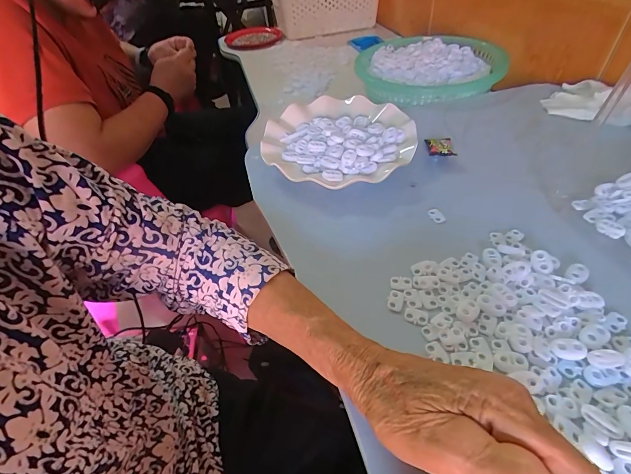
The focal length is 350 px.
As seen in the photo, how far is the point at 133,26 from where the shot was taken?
162.1 cm

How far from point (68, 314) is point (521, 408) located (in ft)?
0.939

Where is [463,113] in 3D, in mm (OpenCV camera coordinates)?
(211, -175, 492)

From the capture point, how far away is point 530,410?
0.496 feet

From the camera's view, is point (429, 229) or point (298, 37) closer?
point (429, 229)

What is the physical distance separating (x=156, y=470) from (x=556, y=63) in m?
0.700

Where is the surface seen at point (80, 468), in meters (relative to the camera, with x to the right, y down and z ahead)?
(-0.142, 0.140, 0.209)

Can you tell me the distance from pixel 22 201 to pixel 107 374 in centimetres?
17.1

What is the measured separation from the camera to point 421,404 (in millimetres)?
164

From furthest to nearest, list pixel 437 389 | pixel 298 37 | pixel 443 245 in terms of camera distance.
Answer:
pixel 298 37 → pixel 443 245 → pixel 437 389

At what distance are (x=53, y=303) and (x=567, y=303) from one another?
1.234ft

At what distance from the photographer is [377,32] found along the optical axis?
1.082 m

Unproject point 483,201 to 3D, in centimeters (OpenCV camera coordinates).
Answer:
(17.8, -3.7, 36.6)

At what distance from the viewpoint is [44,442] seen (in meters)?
0.199

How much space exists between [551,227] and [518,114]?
0.215m

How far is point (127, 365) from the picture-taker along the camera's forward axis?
322 mm

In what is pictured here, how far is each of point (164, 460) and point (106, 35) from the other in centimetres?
91.9

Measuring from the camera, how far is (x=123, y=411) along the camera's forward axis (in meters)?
0.287

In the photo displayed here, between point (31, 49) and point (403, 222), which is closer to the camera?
point (403, 222)

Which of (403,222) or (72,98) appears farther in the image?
(72,98)

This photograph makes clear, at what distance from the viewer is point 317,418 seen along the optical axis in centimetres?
45.9

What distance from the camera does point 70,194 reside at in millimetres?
219

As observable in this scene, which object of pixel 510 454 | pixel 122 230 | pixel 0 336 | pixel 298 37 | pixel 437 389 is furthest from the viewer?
pixel 298 37
